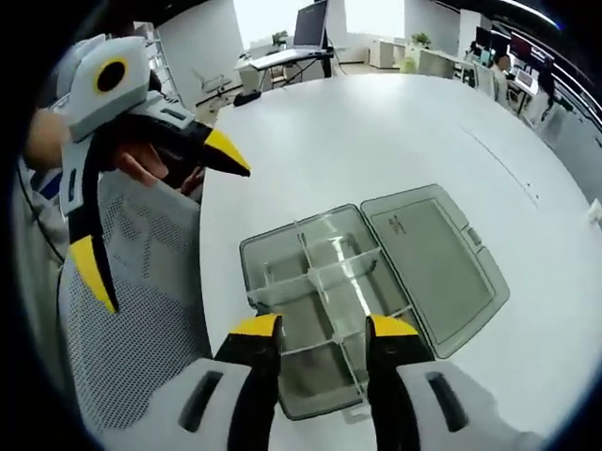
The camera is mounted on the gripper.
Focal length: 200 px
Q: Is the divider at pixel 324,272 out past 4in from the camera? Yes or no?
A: yes
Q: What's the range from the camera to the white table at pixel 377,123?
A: approximately 13.8in
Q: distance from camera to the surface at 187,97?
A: approximately 103.7in
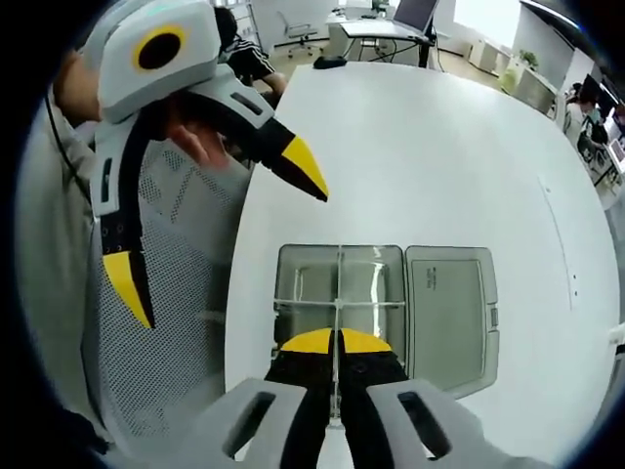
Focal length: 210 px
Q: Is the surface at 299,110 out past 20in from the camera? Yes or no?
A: no
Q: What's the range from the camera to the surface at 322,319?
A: approximately 8.1in
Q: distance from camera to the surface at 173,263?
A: approximately 8.0in
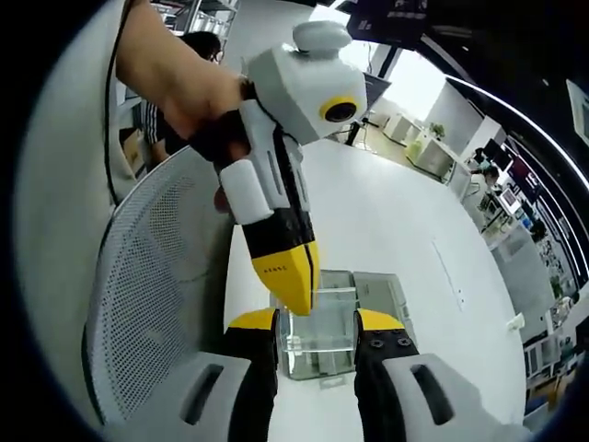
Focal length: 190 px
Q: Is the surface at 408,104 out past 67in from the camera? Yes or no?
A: yes
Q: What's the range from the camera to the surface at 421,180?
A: approximately 34.4in
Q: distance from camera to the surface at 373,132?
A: approximately 160.3in
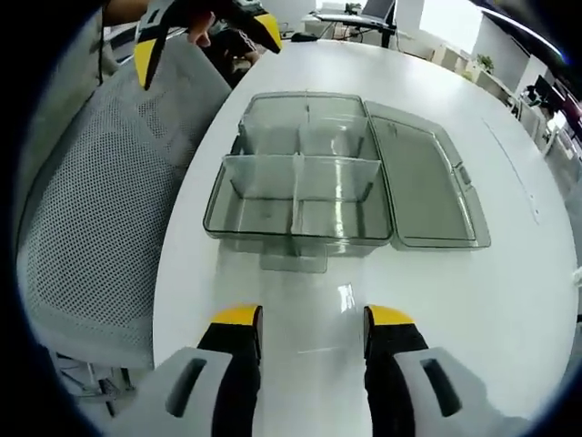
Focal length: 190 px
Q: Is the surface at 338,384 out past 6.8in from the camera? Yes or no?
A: no
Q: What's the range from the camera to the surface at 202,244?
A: approximately 6.0in
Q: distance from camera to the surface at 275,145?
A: approximately 7.6in
